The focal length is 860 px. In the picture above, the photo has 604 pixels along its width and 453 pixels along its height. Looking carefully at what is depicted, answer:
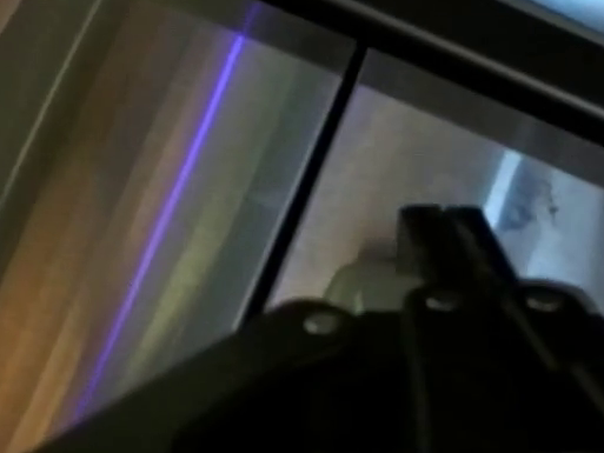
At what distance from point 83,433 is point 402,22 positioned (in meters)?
0.15

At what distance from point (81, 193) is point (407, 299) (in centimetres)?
9.4

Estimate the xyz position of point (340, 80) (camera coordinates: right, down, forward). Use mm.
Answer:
(9, -36, 211)

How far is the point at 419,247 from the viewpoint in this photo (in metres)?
0.16

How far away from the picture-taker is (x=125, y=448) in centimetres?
8.7

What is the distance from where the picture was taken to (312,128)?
0.20 meters

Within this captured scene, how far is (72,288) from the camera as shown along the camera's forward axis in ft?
0.61

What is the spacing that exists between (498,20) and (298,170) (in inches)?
2.81

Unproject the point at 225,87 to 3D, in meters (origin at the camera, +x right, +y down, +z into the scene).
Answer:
(-0.018, -0.033, 0.206)

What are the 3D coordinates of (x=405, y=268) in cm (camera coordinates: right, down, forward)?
(1.9, 0.8, 15.6)

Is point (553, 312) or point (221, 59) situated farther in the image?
point (221, 59)

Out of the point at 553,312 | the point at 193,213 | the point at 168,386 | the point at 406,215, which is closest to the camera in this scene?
the point at 168,386

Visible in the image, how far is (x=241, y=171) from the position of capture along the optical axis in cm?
19.9

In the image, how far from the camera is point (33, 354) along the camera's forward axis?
182mm

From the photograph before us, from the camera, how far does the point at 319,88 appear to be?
20.9 cm

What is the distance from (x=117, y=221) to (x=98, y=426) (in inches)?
4.14

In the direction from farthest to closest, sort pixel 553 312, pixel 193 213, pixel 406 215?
pixel 193 213
pixel 406 215
pixel 553 312

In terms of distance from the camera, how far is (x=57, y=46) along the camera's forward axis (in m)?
0.21

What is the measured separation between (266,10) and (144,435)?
0.15m

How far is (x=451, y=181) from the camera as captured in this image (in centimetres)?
20.7
